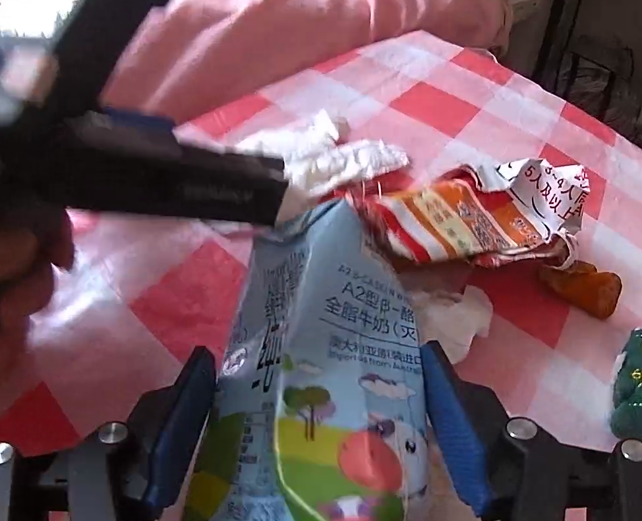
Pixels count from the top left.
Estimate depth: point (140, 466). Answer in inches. 2.6 inches
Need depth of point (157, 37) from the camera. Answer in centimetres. 25.3 centimetres
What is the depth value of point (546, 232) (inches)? 6.7 inches
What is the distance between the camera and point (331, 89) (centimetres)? 28.3 centimetres
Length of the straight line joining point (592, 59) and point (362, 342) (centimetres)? 134.4 centimetres
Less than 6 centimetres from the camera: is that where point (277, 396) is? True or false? false
